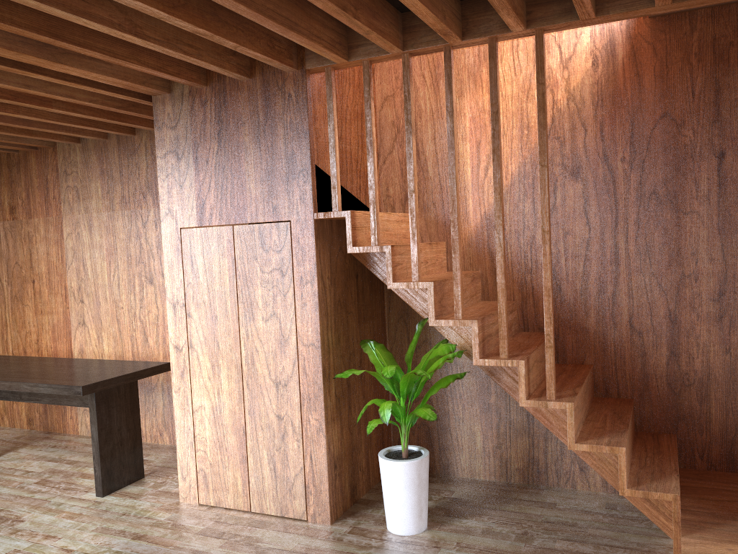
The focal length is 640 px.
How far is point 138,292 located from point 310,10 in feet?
9.30

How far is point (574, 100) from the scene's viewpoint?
135 inches

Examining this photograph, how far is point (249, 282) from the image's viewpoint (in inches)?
132

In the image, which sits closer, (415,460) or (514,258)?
(415,460)

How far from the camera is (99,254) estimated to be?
4908mm

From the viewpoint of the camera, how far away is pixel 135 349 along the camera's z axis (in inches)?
190

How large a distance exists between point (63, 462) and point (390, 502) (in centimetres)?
265

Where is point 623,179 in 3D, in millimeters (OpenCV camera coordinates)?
(1281, -531, 3351)

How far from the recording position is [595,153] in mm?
3398

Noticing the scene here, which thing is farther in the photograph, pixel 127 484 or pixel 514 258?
pixel 127 484

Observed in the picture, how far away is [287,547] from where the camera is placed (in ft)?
9.99

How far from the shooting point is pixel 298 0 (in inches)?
103

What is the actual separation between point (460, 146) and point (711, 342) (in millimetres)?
1693

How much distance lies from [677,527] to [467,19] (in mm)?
2307

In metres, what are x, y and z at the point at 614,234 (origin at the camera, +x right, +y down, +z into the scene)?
(1.25, -0.25, 3.39)

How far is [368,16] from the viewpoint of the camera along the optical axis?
258 centimetres

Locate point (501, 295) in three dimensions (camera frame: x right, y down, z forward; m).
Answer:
(0.55, 0.07, 2.86)

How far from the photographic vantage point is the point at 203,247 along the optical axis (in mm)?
3465

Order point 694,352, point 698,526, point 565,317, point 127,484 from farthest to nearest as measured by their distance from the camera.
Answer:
1. point 127,484
2. point 565,317
3. point 694,352
4. point 698,526

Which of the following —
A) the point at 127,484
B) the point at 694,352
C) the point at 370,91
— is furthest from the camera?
the point at 127,484

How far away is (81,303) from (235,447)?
2.32 meters

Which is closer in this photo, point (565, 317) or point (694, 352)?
point (694, 352)

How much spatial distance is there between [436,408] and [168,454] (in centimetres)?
201
